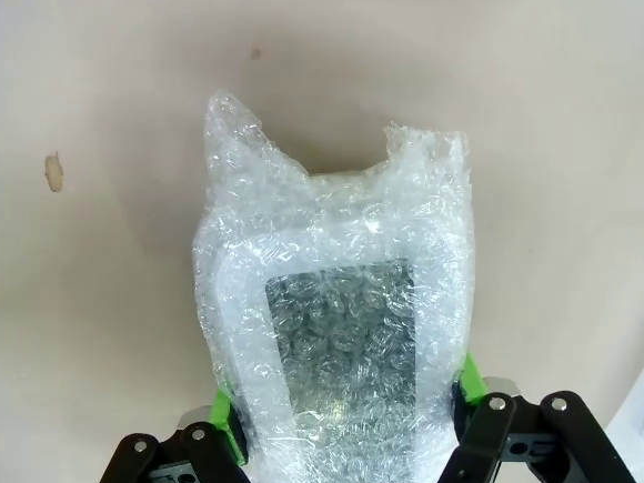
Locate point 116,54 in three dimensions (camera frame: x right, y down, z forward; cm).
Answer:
(-8.2, -7.4, 13.3)

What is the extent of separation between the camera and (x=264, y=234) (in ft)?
0.337

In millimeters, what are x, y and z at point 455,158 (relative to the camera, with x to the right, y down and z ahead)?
(39, -24, 111)

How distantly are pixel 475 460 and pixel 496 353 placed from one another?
135 millimetres

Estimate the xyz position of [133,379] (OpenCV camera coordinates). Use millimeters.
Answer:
(-96, 70, 181)

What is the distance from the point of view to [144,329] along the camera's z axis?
17.2 cm

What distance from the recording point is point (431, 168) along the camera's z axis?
0.353 ft

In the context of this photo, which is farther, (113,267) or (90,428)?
(90,428)

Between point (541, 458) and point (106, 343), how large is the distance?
7.38 inches

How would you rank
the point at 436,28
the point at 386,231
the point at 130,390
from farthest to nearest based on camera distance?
the point at 130,390 → the point at 436,28 → the point at 386,231

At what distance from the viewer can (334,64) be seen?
14.4cm

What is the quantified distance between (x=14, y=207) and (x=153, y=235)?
74 millimetres

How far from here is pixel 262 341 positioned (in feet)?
0.361

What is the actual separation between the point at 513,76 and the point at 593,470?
15.1 cm

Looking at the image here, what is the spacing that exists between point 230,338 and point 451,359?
0.066 meters

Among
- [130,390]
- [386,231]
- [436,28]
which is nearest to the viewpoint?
[386,231]

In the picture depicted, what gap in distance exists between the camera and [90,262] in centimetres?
15.9

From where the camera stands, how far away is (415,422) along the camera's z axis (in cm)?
11.9

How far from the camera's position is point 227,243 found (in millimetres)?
103

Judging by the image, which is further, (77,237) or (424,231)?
(77,237)

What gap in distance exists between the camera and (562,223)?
0.575 ft

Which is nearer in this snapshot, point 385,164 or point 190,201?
point 385,164

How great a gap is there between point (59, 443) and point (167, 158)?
0.199m
